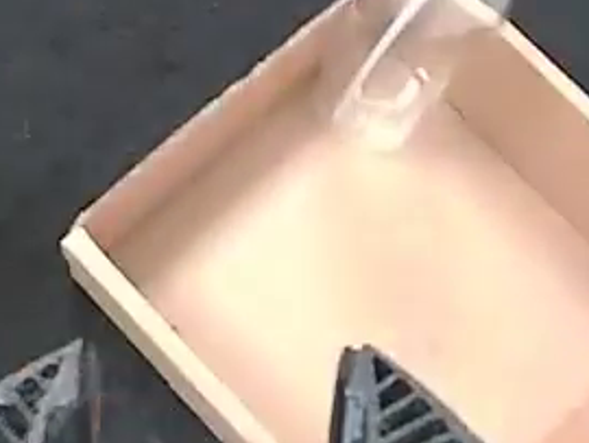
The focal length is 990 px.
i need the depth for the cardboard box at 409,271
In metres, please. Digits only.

0.345

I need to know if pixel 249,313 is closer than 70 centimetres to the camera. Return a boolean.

True

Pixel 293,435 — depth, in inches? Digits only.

12.9

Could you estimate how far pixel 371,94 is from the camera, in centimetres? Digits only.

32.8

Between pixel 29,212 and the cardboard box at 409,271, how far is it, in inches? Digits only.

5.2

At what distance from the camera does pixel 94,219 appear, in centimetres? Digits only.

29.7

